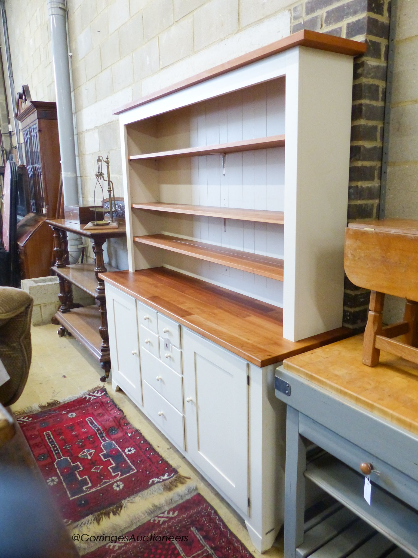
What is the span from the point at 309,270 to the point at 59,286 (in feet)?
10.3

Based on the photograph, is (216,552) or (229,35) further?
(229,35)

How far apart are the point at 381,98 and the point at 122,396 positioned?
2.23 meters

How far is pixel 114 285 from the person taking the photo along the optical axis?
2.50 m

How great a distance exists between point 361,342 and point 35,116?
4.47 m

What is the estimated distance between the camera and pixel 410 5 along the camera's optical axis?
4.67ft

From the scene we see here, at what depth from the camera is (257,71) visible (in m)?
1.50

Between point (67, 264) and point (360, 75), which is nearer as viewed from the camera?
point (360, 75)

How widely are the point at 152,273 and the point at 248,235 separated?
83 cm

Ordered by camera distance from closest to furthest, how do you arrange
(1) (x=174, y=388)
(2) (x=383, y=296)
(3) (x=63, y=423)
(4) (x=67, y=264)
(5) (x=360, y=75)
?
(2) (x=383, y=296) < (5) (x=360, y=75) < (1) (x=174, y=388) < (3) (x=63, y=423) < (4) (x=67, y=264)

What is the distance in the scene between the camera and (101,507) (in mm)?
1808

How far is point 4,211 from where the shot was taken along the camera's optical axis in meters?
5.02

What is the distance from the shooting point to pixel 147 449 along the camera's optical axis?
219 centimetres

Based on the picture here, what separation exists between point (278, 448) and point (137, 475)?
83 centimetres

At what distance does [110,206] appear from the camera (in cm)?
306

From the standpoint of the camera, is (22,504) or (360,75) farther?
(360,75)

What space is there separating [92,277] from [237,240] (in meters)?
1.67

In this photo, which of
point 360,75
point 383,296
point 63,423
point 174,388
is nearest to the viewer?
point 383,296

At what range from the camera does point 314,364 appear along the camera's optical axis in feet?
4.51

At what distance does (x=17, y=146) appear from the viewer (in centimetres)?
699

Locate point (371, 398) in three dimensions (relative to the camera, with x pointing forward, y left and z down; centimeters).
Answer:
(115, -45, 33)

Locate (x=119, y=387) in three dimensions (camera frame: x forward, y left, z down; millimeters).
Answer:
(2785, 597, 724)

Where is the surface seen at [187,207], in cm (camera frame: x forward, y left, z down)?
(225, 12, -39)
